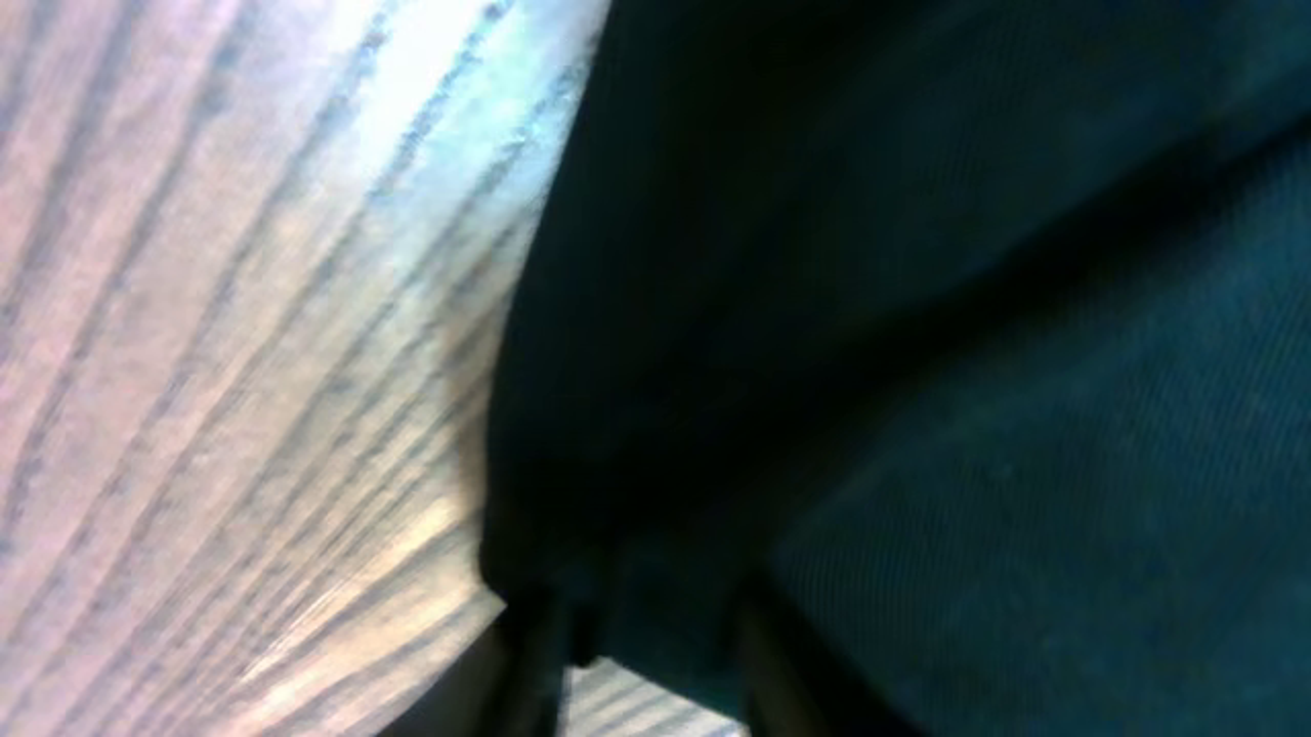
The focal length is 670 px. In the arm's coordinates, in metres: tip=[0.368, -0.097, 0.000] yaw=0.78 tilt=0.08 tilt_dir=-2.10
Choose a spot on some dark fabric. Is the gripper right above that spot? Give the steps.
Dark fabric: at (908, 334)
Going straight down, the gripper lands at: (648, 603)
Error right in the picture: about 0.030 m
Error up in the picture: about 0.042 m
Picture right, in the arm's axes = (cos(yaw), sin(yaw)) = (cos(0.78), sin(0.78)) = (0.711, 0.703)
Picture up, in the arm's axes = (-sin(yaw), cos(yaw)) = (-0.703, 0.711)
Move = error right * picture right + error up * picture up = 0.030 * (0.711, 0.703) + 0.042 * (-0.703, 0.711) = (-0.008, 0.051) m
Goal = tip + move = (0.368, -0.097) + (-0.008, 0.051) = (0.360, -0.046) m
Distance to move = sqrt((-0.008)^2 + 0.051^2) = 0.052 m
Lined up (within 0.02 m)? 0.052 >= 0.02, so no
